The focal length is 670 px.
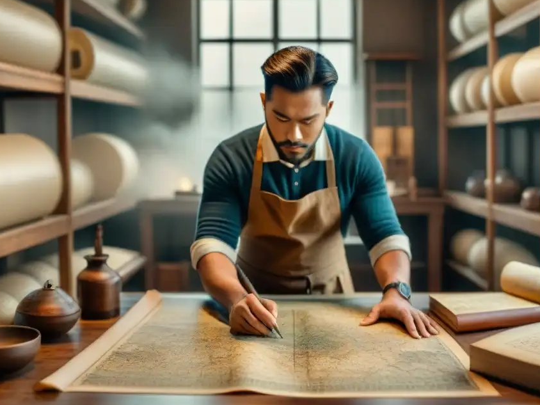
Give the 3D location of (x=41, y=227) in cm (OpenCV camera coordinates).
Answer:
(-114, 12, 340)

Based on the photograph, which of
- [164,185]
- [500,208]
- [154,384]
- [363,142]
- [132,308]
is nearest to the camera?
[154,384]

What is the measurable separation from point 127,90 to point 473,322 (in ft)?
13.1

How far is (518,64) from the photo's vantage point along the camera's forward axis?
3969mm

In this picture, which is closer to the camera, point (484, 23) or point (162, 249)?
point (484, 23)

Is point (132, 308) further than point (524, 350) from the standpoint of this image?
Yes

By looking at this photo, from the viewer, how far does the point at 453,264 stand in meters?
5.67

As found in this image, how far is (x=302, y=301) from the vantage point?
2.36m

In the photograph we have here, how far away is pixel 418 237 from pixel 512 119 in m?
2.07

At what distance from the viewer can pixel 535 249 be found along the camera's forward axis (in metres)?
4.93

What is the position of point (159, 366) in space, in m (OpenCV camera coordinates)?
(-0.27, 0.40, 1.67)

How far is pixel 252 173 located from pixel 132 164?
2710 millimetres

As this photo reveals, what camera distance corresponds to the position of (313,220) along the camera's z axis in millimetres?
2680

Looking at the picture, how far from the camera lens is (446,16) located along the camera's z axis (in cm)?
598

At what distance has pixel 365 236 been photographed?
8.47ft

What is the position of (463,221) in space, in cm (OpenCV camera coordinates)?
(174, 17, 600)

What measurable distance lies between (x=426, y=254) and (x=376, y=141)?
1.16 meters

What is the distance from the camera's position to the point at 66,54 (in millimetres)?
3750

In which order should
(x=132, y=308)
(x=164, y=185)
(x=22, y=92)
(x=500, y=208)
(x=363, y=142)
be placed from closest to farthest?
1. (x=132, y=308)
2. (x=363, y=142)
3. (x=22, y=92)
4. (x=500, y=208)
5. (x=164, y=185)

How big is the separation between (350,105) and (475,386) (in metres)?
4.83

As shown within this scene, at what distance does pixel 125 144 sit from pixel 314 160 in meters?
2.94

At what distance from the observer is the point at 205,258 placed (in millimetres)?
2346

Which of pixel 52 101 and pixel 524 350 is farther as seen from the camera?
pixel 52 101
